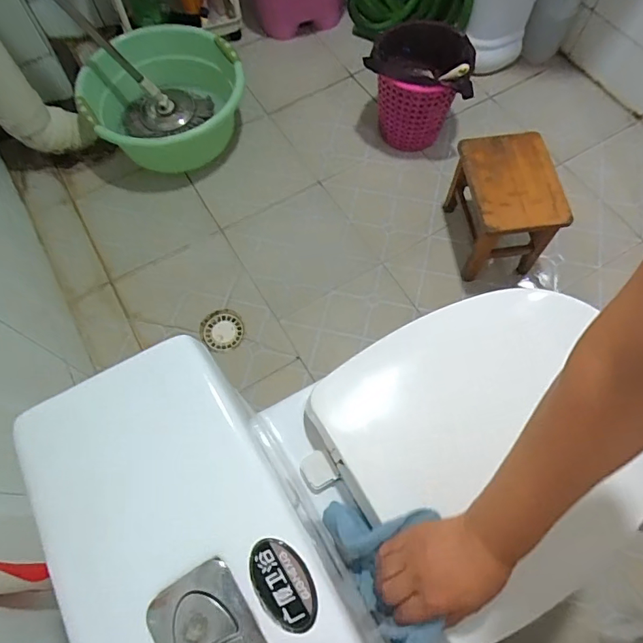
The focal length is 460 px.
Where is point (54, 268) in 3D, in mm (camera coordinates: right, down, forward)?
(-637, -126, 1090)

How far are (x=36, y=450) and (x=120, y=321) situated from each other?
2.584 feet

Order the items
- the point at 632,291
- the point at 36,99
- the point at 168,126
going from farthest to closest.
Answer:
1. the point at 168,126
2. the point at 36,99
3. the point at 632,291

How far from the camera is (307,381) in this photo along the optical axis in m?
0.99

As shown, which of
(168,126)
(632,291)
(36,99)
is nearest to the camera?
(632,291)

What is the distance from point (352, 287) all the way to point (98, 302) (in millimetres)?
591

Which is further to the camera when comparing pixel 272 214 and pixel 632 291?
pixel 272 214

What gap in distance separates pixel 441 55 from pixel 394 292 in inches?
21.83

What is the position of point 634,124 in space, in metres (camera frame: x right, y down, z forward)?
(0.873, -0.550, 1.275)

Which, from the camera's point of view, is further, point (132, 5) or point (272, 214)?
point (132, 5)

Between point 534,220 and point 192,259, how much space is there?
0.77 metres

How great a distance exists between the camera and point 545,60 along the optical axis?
1369mm

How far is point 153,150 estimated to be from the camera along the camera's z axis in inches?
43.10

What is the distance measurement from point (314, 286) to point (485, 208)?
0.41m

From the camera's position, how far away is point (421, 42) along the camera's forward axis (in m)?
1.06

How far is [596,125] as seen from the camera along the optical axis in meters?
1.28

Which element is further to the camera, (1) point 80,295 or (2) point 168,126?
(2) point 168,126

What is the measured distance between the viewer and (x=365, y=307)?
3.421 ft

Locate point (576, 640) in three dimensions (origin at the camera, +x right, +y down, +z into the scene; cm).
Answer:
(45.2, 56.7, 81.1)

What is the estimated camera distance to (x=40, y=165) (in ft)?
3.95

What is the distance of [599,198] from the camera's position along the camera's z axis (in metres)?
1.18

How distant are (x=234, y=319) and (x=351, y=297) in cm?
27.7

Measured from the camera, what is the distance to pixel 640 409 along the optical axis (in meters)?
0.30
